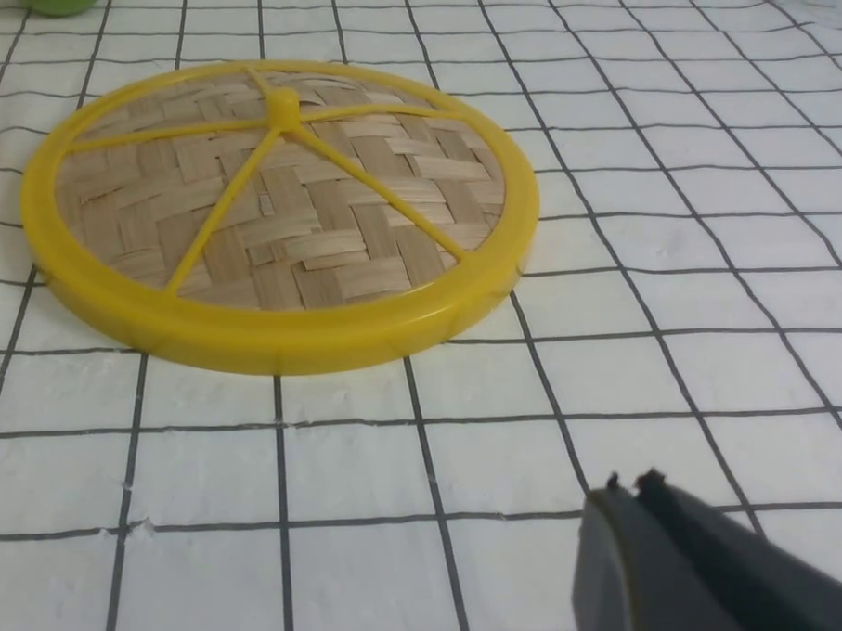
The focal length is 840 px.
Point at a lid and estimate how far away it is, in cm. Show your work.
Position in the image: (364, 200)
Opposite edges: (57, 181), (504, 200)
Size in the image = sqrt((504 - 57)^2 + (200 - 181)^2) = 447 px
Real size ≈ 18.9 cm
Distance from the camera = focal length * real size / size in the image = 840 * 18.9 / 447 = 35.5 cm
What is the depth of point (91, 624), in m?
0.232
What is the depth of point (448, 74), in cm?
48.4
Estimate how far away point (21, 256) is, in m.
0.354
